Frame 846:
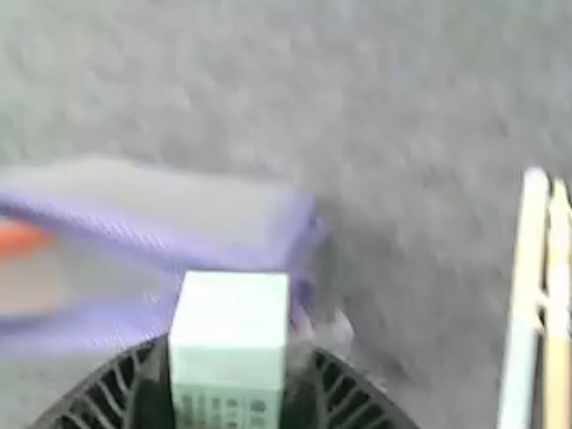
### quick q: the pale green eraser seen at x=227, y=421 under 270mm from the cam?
yes

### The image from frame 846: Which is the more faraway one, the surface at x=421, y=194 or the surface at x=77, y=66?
the surface at x=77, y=66

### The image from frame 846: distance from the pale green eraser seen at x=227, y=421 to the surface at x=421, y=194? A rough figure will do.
about 273mm

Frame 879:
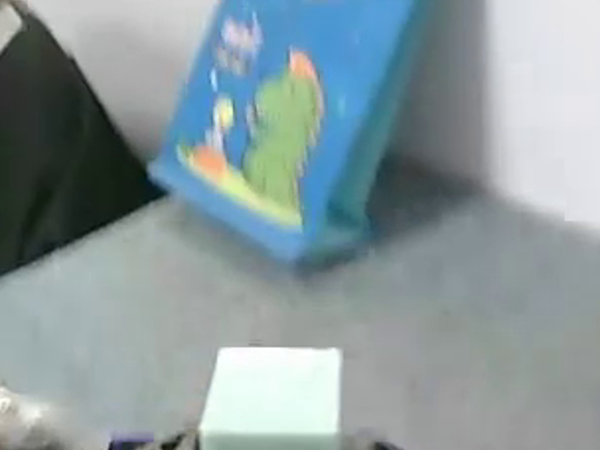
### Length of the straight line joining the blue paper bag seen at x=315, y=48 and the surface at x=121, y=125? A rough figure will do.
about 522mm

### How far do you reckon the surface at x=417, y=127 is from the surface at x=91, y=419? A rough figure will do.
about 341mm

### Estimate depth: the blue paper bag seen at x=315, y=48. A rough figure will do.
about 630mm

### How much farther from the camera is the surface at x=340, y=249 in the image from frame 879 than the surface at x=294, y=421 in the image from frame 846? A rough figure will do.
494mm

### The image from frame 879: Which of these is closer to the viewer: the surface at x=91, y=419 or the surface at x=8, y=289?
the surface at x=91, y=419

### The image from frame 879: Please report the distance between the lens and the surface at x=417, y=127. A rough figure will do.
about 699mm

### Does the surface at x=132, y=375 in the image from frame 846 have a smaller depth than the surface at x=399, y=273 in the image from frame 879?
yes

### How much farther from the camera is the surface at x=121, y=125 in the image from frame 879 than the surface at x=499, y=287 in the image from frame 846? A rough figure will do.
748mm

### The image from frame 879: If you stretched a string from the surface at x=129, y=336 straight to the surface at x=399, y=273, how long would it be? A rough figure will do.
about 181mm

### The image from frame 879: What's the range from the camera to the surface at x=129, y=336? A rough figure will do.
about 575mm

